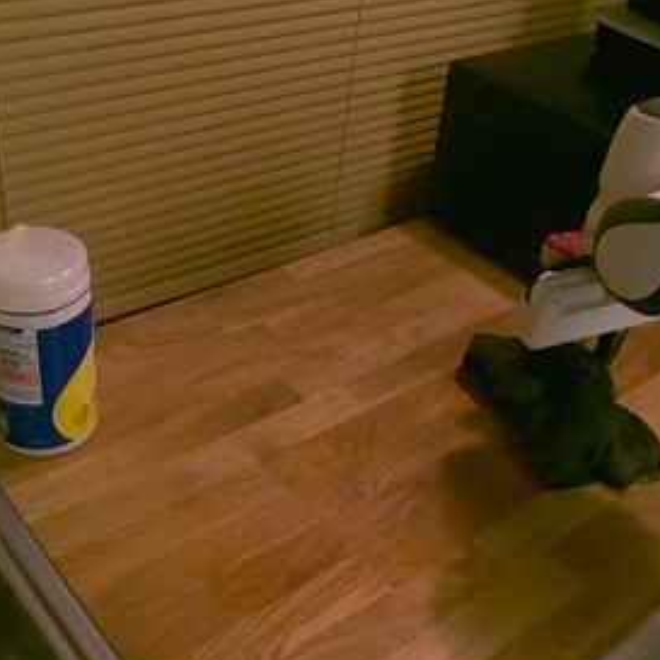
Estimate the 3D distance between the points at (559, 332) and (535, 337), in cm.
2.9
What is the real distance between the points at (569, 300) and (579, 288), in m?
0.015
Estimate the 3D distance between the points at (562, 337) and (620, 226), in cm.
20.6
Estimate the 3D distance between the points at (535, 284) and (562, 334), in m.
0.073
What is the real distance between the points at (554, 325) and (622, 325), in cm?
9.2
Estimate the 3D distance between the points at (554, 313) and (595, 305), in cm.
5.2
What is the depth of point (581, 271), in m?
0.922
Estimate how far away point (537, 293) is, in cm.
91.9
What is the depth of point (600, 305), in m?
0.951
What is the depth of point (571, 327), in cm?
94.9
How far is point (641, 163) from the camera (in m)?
0.834
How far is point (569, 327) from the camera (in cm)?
94.8
